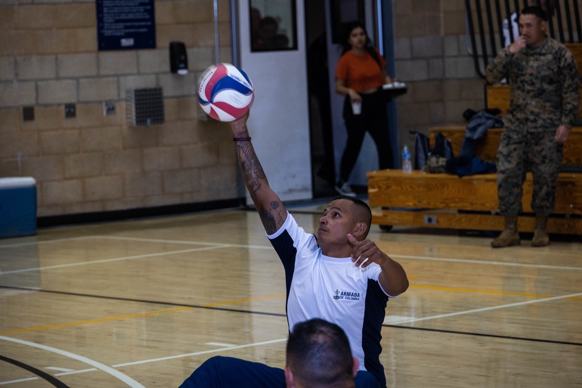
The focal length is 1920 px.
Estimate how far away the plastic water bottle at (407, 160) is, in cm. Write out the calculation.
Endpoints: (406, 144), (407, 172)
Physical size ≈ 28.0 cm
Apparent size = √((407 - 406)² + (172 - 144)²) = 28 px
Distance = focal length · physical size / apparent size = 1920 · 28.0 / 28 = 1920.0 cm
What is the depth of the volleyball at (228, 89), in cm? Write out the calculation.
Endpoints: (225, 63), (225, 122)
Physical size ≈ 23.7 cm
Apparent size = 122 - 63 = 59 px
Distance = focal length · physical size / apparent size = 1920 · 23.7 / 59 = 771.3 cm
